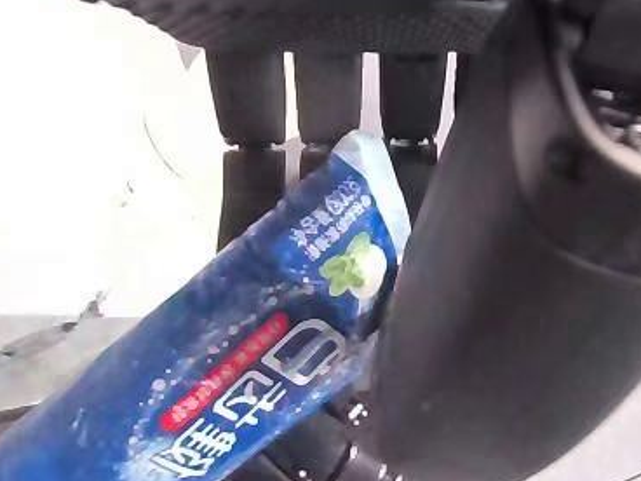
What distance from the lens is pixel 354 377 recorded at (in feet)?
0.358

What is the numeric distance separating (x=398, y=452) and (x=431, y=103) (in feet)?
0.250

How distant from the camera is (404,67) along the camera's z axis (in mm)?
115

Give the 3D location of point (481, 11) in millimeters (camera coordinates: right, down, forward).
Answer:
(19, -27, 59)

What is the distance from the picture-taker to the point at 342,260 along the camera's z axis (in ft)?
0.321

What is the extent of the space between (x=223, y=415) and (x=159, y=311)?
24 mm

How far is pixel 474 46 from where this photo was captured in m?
0.067

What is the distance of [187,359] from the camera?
0.107 meters

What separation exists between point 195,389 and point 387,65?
3.09 inches

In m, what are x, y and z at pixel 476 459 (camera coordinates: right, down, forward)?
(0.025, 0.034, 0.083)

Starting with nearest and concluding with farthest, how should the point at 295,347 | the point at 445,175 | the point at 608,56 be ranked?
the point at 608,56 < the point at 445,175 < the point at 295,347

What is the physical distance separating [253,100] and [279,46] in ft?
0.162

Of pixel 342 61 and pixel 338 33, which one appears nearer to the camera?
pixel 338 33

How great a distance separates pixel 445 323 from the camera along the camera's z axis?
0.235 feet

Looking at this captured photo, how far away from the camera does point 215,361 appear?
0.106 meters

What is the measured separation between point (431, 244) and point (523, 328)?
0.017m

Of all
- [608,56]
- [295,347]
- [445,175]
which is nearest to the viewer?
[608,56]

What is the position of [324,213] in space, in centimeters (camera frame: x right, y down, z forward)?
(0.1, -0.5, 9.7)

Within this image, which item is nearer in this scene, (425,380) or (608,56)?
(608,56)

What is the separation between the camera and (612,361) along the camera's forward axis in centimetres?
6.3

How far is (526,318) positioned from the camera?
62 mm

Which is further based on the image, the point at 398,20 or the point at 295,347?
the point at 295,347

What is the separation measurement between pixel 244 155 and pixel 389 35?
74 mm
